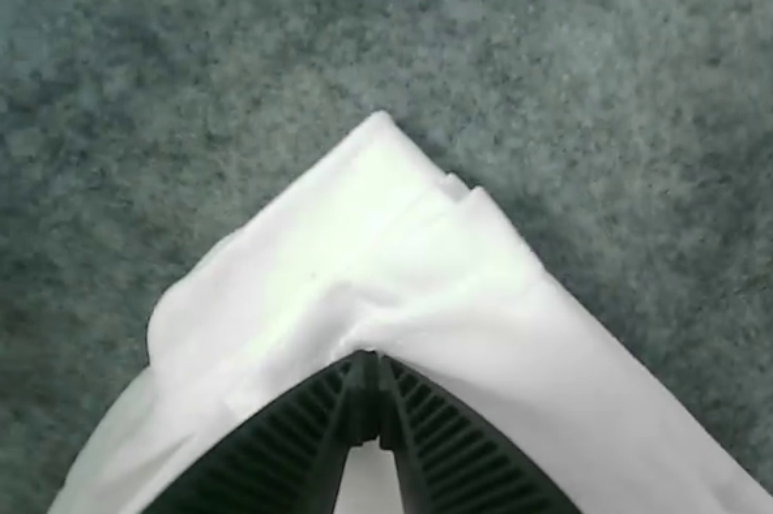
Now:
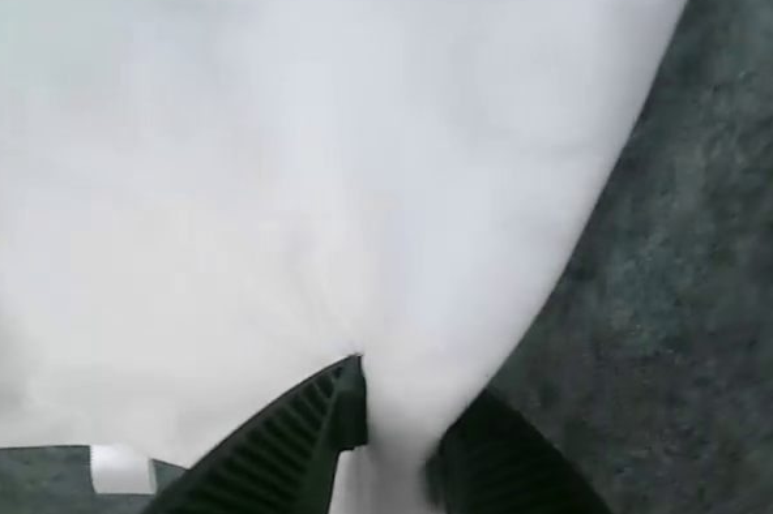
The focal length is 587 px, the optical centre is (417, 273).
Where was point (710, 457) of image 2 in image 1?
out of view
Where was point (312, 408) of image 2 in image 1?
on the gripper
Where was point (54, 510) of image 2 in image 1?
out of view
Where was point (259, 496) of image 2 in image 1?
on the gripper
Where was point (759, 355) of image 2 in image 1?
out of view
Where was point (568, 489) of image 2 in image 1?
on the gripper
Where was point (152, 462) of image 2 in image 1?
out of view
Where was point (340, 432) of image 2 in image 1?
on the gripper
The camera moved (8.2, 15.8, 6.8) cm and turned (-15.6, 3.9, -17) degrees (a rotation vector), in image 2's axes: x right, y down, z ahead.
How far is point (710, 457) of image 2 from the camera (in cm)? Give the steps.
Match in image 1: out of view, so can't triangulate
Estimated depth ~ 17.9 cm
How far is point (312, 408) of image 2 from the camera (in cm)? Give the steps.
Match in image 1: it moves with the camera, so can't triangulate
Estimated depth ~ 10.8 cm
